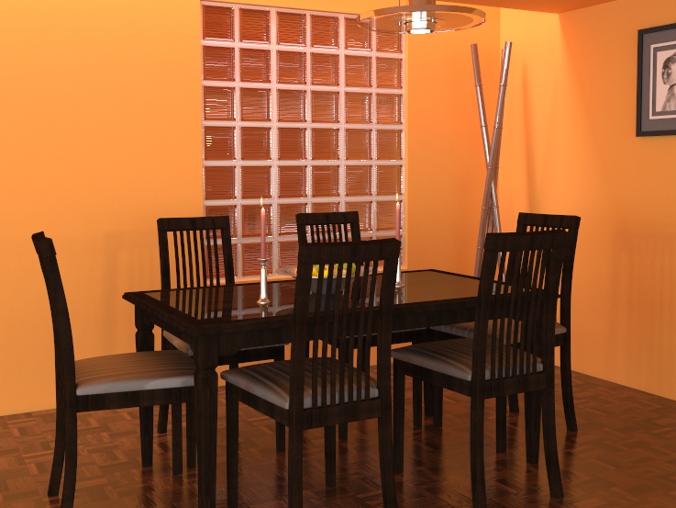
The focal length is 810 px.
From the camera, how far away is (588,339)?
390cm

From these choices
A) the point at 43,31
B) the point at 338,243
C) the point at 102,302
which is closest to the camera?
the point at 338,243

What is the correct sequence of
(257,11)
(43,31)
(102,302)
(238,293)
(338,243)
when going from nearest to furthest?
1. (338,243)
2. (238,293)
3. (43,31)
4. (102,302)
5. (257,11)

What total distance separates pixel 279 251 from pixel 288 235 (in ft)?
0.28

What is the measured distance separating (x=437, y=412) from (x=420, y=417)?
2.7 inches

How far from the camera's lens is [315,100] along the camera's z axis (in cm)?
382

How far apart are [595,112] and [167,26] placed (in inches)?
77.6

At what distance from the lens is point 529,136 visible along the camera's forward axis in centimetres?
415

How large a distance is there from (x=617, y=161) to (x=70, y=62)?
7.89 feet

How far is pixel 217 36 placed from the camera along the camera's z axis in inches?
140

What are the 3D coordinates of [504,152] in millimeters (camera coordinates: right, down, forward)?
(881, -539, 4319)

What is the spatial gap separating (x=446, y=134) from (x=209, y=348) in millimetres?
2392

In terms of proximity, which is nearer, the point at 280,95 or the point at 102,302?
the point at 102,302

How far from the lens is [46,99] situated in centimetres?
320

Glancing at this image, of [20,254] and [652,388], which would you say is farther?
[652,388]

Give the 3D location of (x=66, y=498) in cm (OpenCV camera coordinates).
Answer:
(-73, 66, 219)

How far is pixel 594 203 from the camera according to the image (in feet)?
12.5

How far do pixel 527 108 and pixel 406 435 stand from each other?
6.34ft

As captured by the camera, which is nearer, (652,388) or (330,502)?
(330,502)

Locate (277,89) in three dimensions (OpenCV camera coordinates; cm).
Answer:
(-28, -76, 370)

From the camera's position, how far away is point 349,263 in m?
2.04

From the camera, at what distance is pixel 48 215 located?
325 cm

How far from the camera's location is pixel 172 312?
90.4 inches
